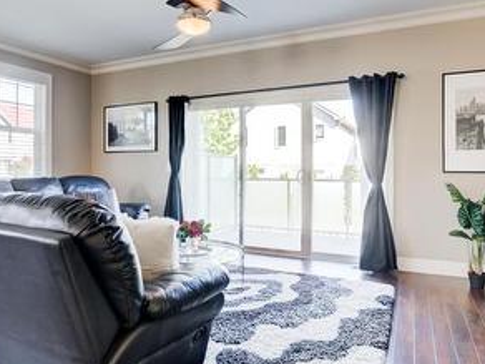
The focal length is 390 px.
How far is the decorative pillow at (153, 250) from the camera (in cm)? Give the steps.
Edge pixels: (150, 217), (150, 279)
Real size ≈ 29.5 cm
Size in pixels = 279 − 217 = 62 px
Depth = focal length × real size ÷ size in pixels = 390 × 29.5 ÷ 62 = 185.6 cm
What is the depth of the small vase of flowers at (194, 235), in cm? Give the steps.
Edge pixels: (194, 219), (194, 254)
Real size ≈ 28.7 cm
Size in pixels = 254 − 219 = 35 px
Depth = focal length × real size ÷ size in pixels = 390 × 28.7 ÷ 35 = 319.8 cm
